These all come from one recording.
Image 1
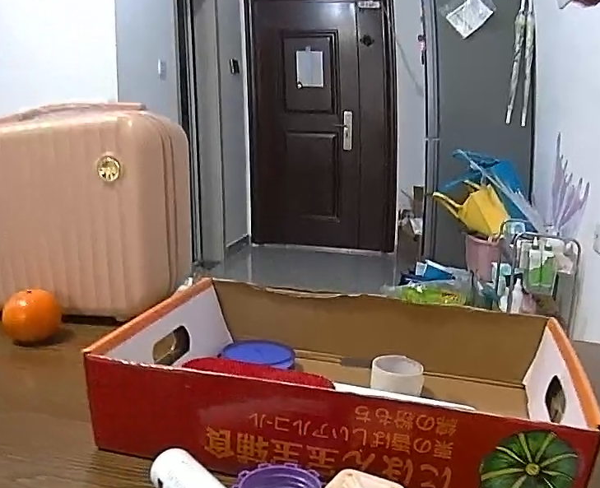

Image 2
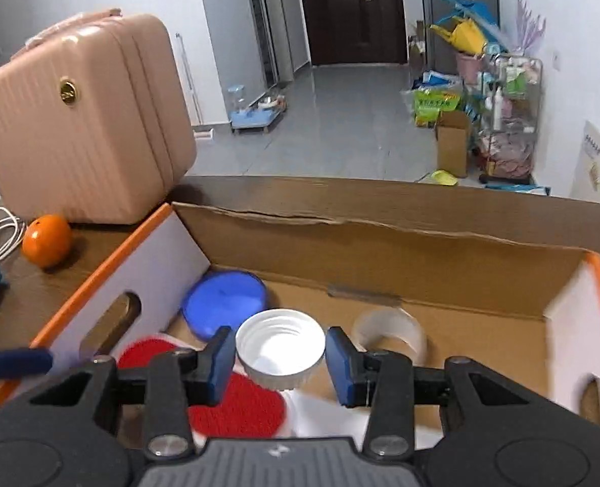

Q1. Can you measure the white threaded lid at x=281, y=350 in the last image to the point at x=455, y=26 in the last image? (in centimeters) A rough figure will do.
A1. 250 cm

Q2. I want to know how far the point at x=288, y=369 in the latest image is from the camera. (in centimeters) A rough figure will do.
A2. 12 cm

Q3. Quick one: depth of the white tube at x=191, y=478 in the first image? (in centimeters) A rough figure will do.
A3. 31 cm

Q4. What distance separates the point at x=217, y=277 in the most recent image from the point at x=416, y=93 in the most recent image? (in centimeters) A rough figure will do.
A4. 243 cm

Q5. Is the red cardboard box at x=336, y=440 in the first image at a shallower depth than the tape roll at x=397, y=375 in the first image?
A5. yes

